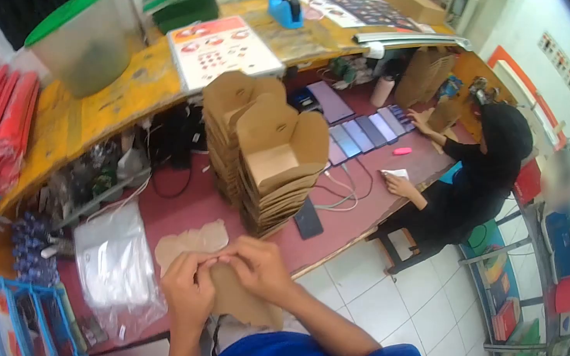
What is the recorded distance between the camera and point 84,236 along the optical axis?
0.60m

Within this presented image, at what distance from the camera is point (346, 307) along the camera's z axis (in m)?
1.35

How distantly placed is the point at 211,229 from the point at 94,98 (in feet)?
1.74

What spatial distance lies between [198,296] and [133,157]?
0.67 m

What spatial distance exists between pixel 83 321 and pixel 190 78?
2.857ft

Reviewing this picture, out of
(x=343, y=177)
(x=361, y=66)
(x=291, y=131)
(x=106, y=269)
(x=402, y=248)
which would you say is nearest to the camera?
(x=291, y=131)

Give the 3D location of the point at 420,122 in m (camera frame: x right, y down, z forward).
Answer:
(0.669, -0.279, 1.010)

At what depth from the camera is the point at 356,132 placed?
951mm

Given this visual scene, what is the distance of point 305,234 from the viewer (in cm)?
75.1

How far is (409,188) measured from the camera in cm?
83.7

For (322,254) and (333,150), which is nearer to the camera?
(322,254)

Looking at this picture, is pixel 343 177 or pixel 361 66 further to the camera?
pixel 361 66

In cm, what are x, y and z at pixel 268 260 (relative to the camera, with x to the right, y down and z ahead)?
(-2.1, 11.3, 31.5)

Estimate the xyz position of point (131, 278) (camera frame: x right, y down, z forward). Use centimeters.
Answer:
(-47.4, 31.2, 58.3)

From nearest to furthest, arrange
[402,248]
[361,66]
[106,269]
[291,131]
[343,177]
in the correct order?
[291,131] → [106,269] → [343,177] → [361,66] → [402,248]

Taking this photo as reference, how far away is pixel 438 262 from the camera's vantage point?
146.5 cm

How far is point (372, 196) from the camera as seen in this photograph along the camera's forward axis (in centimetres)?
84.0

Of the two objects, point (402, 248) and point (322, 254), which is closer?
point (322, 254)

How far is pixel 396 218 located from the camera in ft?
4.12

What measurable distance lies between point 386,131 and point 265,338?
2.995ft

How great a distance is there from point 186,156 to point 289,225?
434 mm

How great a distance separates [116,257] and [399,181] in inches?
41.10

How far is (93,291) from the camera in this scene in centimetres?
54.0
